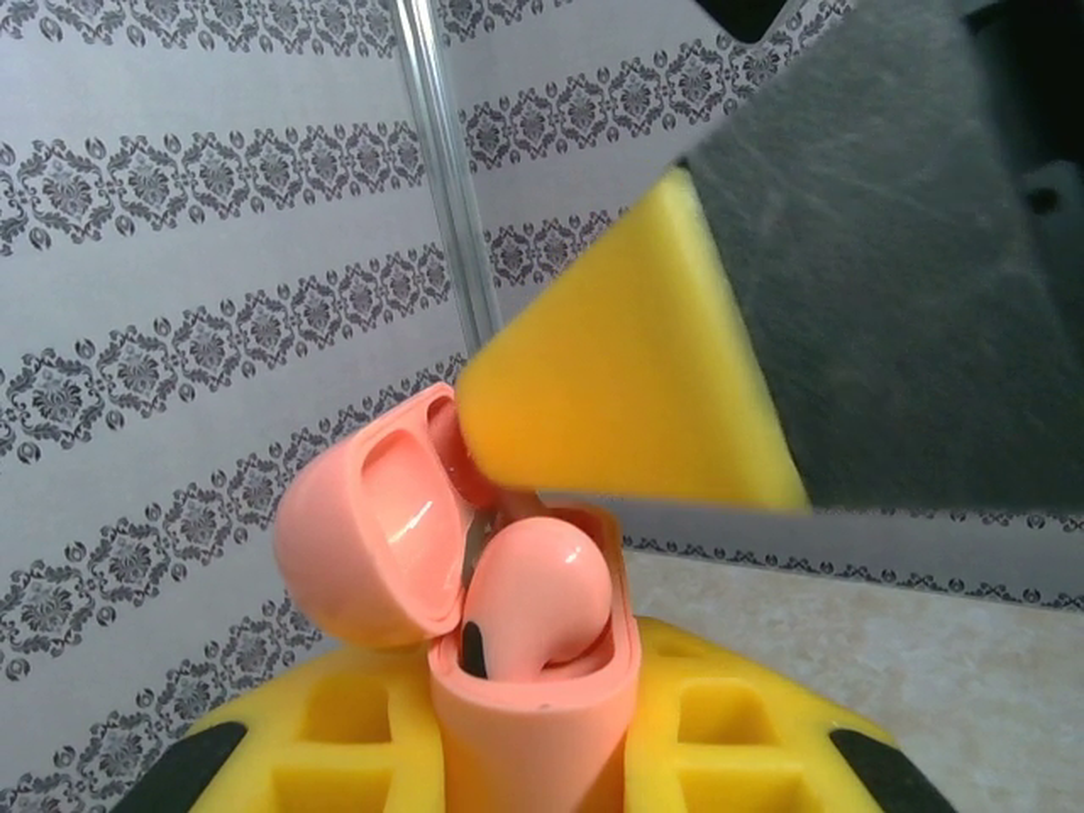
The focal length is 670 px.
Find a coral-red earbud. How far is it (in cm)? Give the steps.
Pixel: (534, 593)
Edge pixels: (466, 599), (610, 599)
Apparent span = 610 − 466 = 144 px
Actual span ≈ 1.4 cm
Depth = focal length × actual span ÷ apparent span = 670 × 1.4 ÷ 144 = 6.5 cm
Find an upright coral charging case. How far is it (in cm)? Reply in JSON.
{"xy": [525, 720], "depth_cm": 5.7}
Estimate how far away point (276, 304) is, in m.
0.610
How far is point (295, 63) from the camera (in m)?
0.621
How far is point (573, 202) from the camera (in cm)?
71.4
